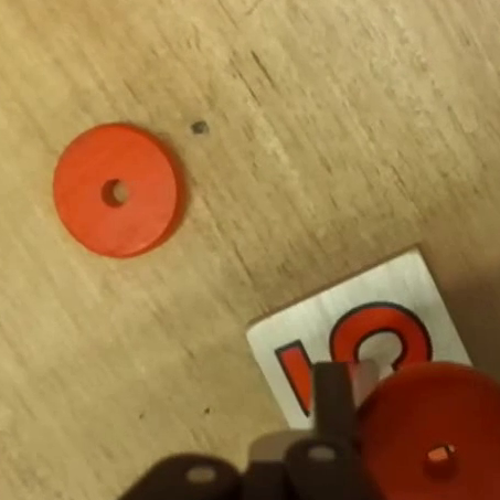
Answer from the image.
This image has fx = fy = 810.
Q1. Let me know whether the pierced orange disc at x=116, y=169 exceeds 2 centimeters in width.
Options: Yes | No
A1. Yes

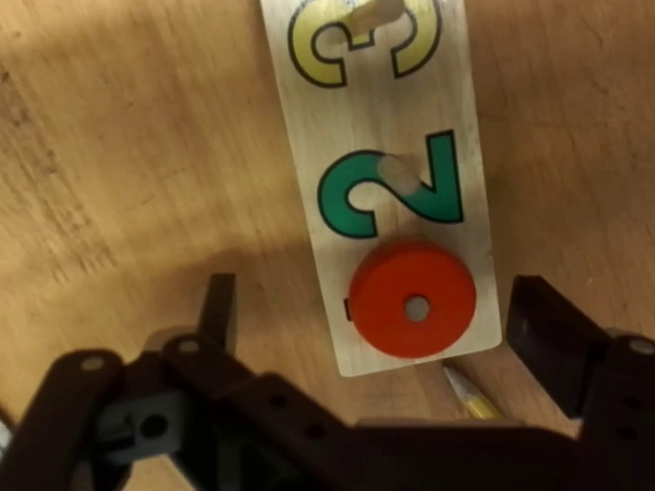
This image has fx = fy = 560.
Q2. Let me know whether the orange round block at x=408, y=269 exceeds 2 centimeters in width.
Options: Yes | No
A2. Yes

